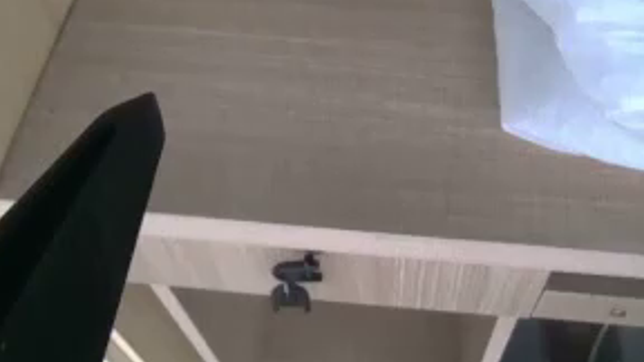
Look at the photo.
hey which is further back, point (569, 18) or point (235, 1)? Comparing point (569, 18) with point (235, 1), the object at greater depth is point (235, 1).
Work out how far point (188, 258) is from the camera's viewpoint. The estimated depth of point (188, 258) from the camera is 45.6 cm.
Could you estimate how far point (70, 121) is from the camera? Point (70, 121) sits 42.7 cm from the camera.
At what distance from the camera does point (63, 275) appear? As far as I can tell, point (63, 275) is 9.6 cm from the camera.
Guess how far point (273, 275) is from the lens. Point (273, 275) lies at roughly 46.0 cm from the camera.
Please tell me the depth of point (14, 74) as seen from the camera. From the viewpoint of this photo, point (14, 74) is 41.6 cm away.
